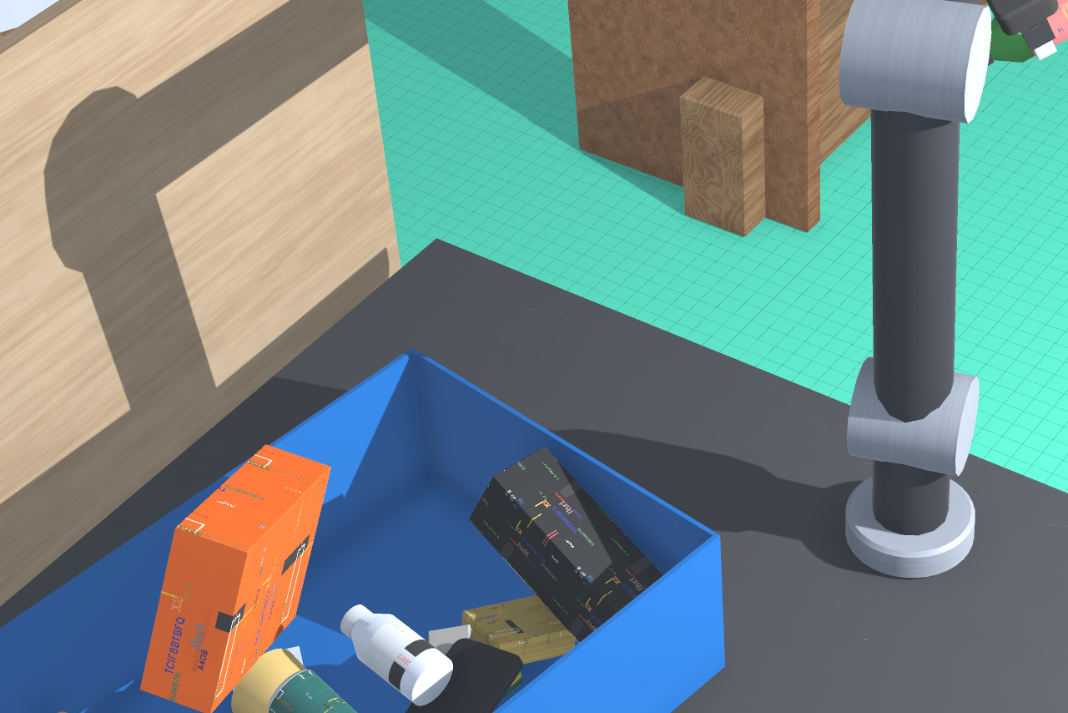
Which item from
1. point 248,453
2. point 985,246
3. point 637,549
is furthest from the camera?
point 985,246

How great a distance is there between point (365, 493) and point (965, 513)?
1.924ft

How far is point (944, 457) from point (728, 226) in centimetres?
158.5

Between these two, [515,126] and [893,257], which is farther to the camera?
[515,126]

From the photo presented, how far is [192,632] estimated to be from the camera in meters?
1.99

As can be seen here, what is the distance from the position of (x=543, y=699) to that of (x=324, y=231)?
847 millimetres

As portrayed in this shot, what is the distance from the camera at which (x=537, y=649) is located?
2.16 metres

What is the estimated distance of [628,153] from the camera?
12.650 feet

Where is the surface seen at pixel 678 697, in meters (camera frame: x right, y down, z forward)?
(0.131, 0.310, 2.158)

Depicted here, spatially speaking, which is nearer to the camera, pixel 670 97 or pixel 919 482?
pixel 919 482

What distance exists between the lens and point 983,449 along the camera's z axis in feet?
10.84

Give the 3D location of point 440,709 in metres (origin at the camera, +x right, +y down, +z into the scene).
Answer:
(-0.081, 0.308, 2.077)

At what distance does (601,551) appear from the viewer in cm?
214.6

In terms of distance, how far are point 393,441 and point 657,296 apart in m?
1.32

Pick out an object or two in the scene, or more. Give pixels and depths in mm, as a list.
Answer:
- box (234, 578): 1961 mm

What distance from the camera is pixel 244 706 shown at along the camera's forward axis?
2105 mm

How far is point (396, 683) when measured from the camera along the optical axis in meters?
2.06

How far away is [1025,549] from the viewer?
228.0 centimetres
